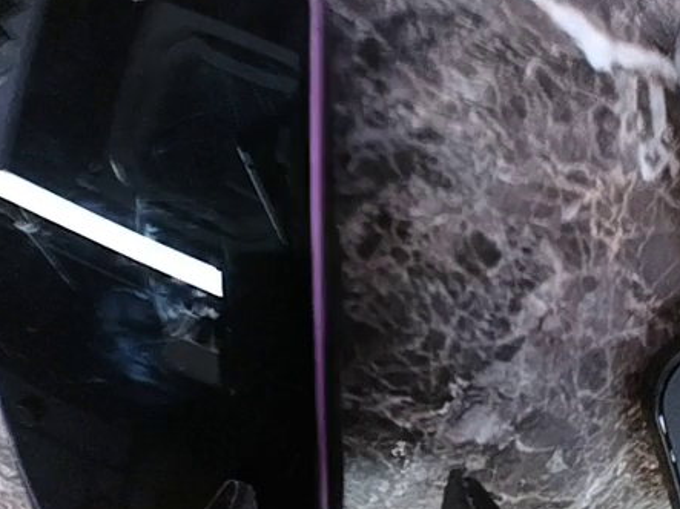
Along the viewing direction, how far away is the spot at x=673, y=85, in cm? 9.2
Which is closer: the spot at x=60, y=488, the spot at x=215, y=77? spot at x=215, y=77
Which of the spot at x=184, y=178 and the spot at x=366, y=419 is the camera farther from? spot at x=366, y=419
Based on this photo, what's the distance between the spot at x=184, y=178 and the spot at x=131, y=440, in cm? 5.4
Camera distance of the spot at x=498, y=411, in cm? 10.8
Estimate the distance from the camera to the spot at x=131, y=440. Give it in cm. 9.4
